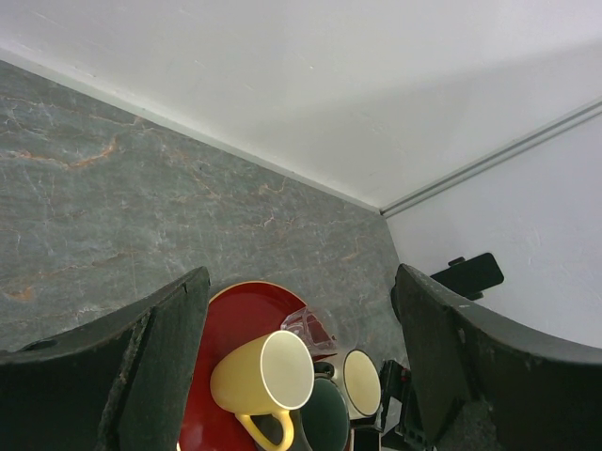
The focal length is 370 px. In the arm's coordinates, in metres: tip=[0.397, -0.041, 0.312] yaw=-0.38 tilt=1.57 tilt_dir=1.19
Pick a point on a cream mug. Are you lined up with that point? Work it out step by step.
Cream mug: pixel (264, 378)
Spot straight below the gripper: (52, 406)
Error right in the image ≈ 0.150 m
Error up in the image ≈ 0.036 m
Image right, in the arm's axes = (cos(yaw), sin(yaw)) = (cos(-0.38), sin(-0.38)) = (0.929, -0.371)
Image up, in the arm's axes = (-sin(yaw), cos(yaw)) = (0.371, 0.929)
Move = error right · image right + error up · image up = 0.150 · (0.929, -0.371) + 0.036 · (0.371, 0.929) = (0.153, -0.022) m
Goal = tip + move = (0.397, -0.041) + (0.153, -0.022) = (0.550, -0.063) m
Length of the move = √(0.153² + (-0.022)²) = 0.155 m
Lined up (within 0.02 m)? 0.155 ≥ 0.02, so no
